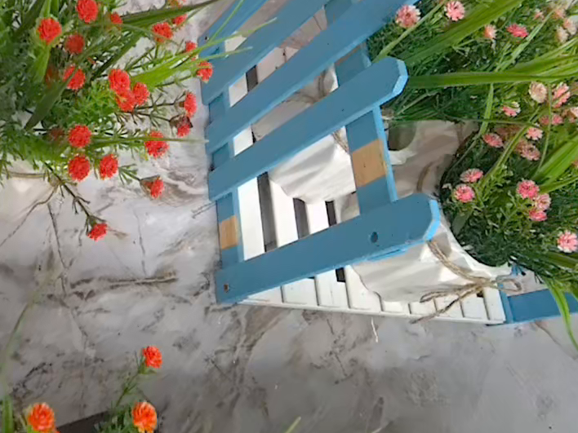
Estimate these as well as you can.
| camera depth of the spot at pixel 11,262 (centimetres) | 30 |
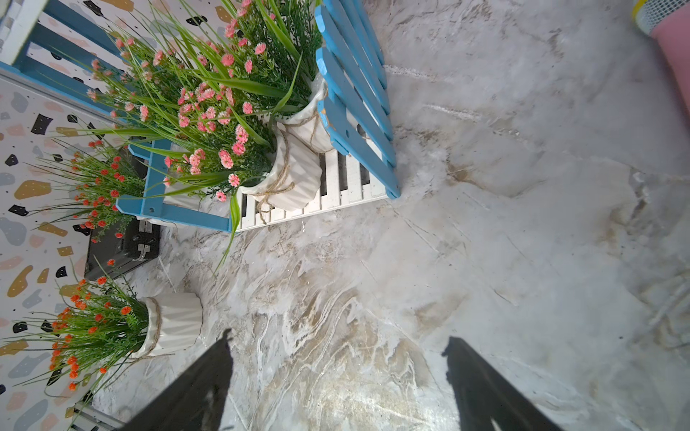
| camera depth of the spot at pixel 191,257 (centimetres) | 48 |
